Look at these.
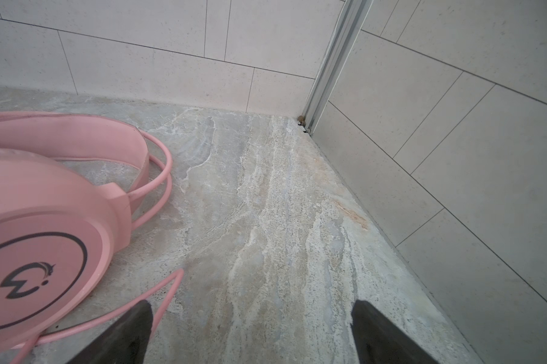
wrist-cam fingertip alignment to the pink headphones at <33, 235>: Left 104 mm, up 27 mm
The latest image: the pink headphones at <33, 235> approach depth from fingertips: 20 mm
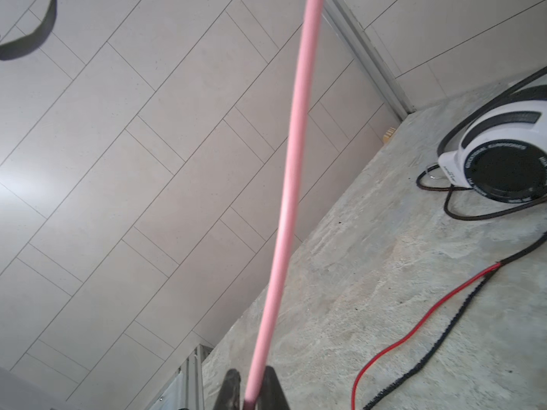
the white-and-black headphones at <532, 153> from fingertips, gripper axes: Right 238 mm, up 47 mm, forward 156 mm
